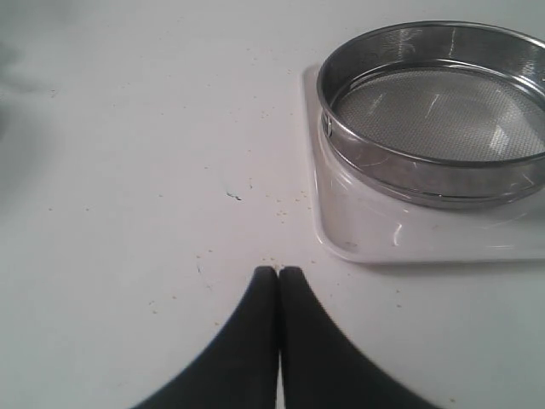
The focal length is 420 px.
Along the gripper's forward direction, how far do the fingertips have left to the sieve?
A. 175 millimetres B. 293 millimetres C. 490 millimetres D. 104 millimetres
Answer: B.
Find the gripper displacement, left-right and up-down in the camera view, that aligns it with the sieve.
A. 150 millimetres to the left, then 5 millimetres up B. 150 millimetres to the right, then 5 millimetres up
Answer: B.
How far is the white tray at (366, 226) from the end effector fingertips?
A. 488 millimetres B. 779 millimetres C. 306 millimetres D. 191 millimetres
Answer: D.
